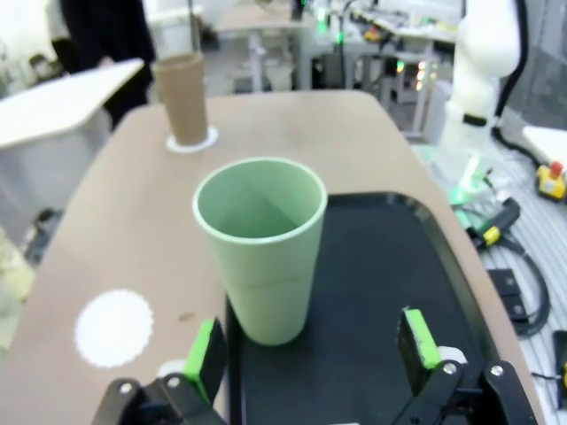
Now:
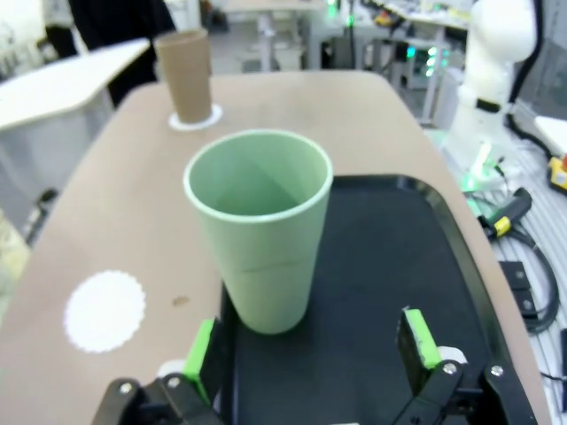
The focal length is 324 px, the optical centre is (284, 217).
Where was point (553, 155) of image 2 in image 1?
[541, 163]
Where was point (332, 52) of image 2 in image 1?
[322, 69]
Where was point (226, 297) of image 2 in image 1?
[230, 312]
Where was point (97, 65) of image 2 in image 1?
[92, 86]
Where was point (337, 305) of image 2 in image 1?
[334, 317]
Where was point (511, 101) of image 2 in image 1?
[498, 114]
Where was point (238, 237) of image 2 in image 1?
[245, 257]
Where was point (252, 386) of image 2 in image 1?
[257, 394]
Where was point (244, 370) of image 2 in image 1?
[250, 379]
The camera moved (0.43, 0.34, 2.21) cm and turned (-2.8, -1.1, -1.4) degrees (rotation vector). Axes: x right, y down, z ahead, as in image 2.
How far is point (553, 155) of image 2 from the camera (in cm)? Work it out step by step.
In image 1: (541, 163)
Lens distortion: too large to triangulate
Depth by eye ≈ 65.5 cm
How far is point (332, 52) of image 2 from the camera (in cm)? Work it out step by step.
In image 1: (322, 69)
Lens distortion: too large to triangulate
Depth by eye ≈ 191.7 cm
